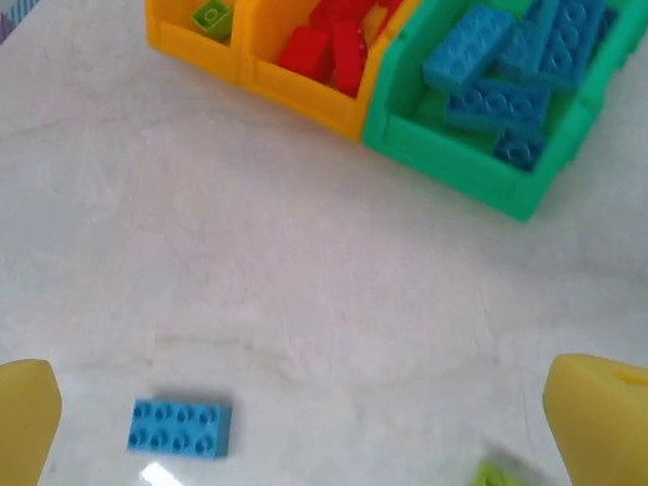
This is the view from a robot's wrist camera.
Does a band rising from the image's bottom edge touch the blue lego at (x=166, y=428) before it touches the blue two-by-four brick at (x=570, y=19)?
yes
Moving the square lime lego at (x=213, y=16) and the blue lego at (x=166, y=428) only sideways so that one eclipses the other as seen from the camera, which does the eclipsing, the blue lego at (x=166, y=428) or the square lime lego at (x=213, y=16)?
the blue lego
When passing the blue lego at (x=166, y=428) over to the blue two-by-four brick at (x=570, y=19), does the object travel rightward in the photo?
yes
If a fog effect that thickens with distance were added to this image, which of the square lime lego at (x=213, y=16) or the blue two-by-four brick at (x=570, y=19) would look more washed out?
the square lime lego
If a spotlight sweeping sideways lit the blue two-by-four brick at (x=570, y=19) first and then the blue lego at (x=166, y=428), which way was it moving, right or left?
left
